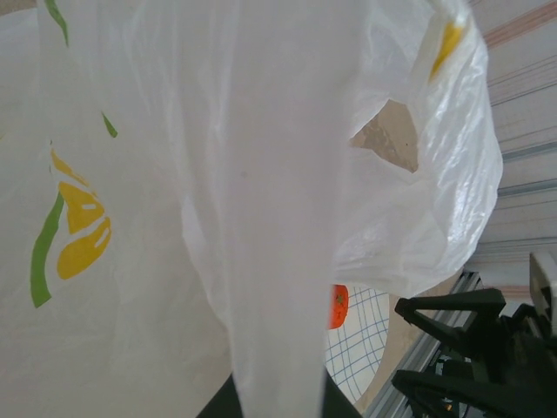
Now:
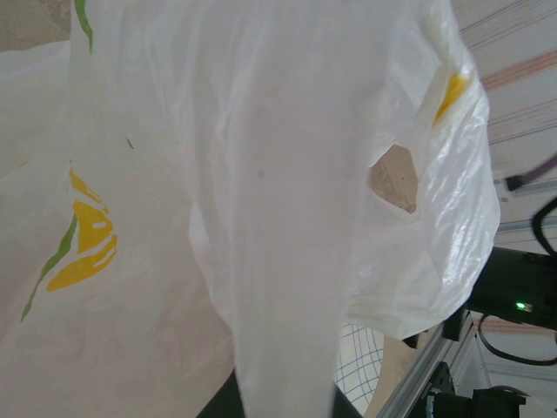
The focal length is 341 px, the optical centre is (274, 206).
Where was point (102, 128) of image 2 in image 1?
[77, 103]
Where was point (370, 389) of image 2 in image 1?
[376, 359]
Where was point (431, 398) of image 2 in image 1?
[440, 365]
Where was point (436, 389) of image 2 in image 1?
[445, 356]
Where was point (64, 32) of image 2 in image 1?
[26, 1]
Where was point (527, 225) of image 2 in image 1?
[539, 187]
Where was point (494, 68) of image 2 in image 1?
[503, 19]
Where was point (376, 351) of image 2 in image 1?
[381, 321]
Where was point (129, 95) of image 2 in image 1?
[102, 65]
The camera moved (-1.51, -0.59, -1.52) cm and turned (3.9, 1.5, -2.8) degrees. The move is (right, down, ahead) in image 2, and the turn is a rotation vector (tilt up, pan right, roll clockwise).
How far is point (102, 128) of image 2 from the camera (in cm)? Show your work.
Match in image 1: (77, 103)
Lens distortion: small
Corrected for the turn = (77, 103) rotated by (-3.9, -1.5, 2.8) degrees = (74, 117)
Disparity in x = 74 - 102 = -28 px
Pixels from centre = 74 - 274 = -200 px
Depth = (focal length · move right - pixels from centre · move ahead) / disparity = (341 · (-1.51) - (-200) · (-1.52)) / (-28) = (-514.91 - 304) / (-28) = -818.91 / (-28) = 29.2 cm
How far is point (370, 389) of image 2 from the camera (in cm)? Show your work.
Match in image 1: (376, 359)
Lens distortion: small
Corrected for the turn = (376, 359) rotated by (-3.9, -1.5, 2.8) degrees = (361, 391)
Disparity in x = 361 - 370 = -9 px, too small to triangulate
Estimated depth ≈ 45.8 cm
